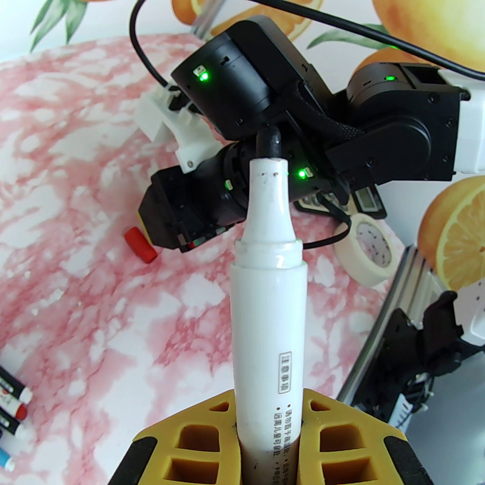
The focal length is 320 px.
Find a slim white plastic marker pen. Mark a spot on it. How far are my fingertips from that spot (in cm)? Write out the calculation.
Where the fingertips would meet: pixel (251, 391), depth ≈ 9.2 cm
Slim white plastic marker pen: pixel (269, 268), depth ≈ 5.6 cm
Forward = object depth - fingertip depth = 5.6 - 9.2 = -3.6 cm
Right of the fingertips ≈ 0.5 cm
Down from the fingertips ≈ -4.1 cm
Total distance = √(forward² + right² + down²) = √((-3.6)² + 0.5² + (-4.1)²) = 5.5 cm
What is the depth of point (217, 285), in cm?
34.1
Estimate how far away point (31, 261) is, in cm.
23.4
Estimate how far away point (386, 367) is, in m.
0.397
